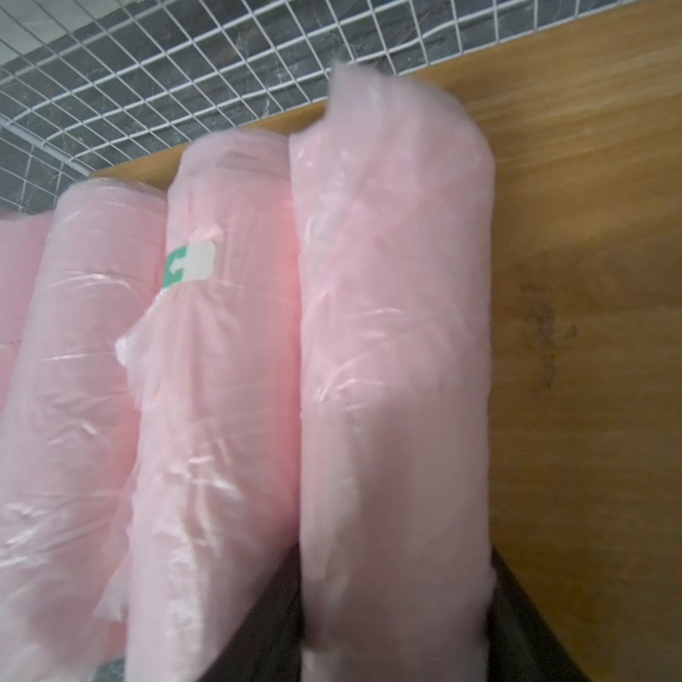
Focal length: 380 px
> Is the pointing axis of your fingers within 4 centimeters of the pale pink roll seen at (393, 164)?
no
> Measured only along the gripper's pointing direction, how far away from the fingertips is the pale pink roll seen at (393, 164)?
about 2.7 centimeters
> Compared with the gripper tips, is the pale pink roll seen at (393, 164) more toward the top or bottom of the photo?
top
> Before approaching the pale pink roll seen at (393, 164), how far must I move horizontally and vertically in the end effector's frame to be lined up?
left 0.2 centimeters; up 8.3 centimeters
